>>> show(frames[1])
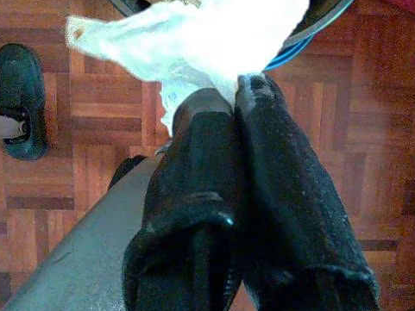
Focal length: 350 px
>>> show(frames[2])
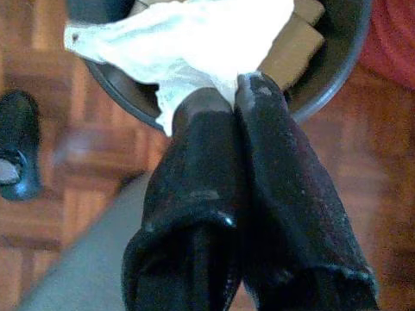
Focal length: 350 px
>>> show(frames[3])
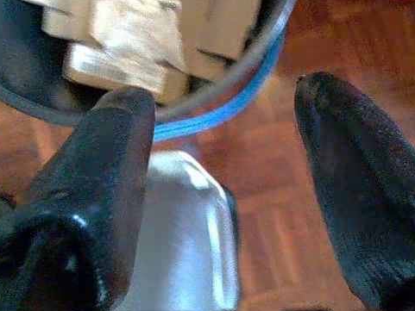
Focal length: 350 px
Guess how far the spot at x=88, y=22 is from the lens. 37.2 centimeters.
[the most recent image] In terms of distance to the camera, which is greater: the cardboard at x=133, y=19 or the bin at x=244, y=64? The cardboard.
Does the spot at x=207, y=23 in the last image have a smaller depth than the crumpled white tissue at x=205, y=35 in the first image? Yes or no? No.
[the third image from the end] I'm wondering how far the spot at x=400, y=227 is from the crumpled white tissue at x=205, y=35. 75.0 centimeters.
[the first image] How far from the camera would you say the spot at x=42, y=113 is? 63.4 centimeters.
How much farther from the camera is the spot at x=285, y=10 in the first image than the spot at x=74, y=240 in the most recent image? 3.2 centimeters.
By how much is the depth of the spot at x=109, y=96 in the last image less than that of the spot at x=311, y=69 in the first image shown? 55.0 centimeters.
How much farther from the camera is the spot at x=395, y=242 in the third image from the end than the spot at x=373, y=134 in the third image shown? 64.3 centimeters.
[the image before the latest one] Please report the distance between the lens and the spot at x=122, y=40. 9.1 centimeters.
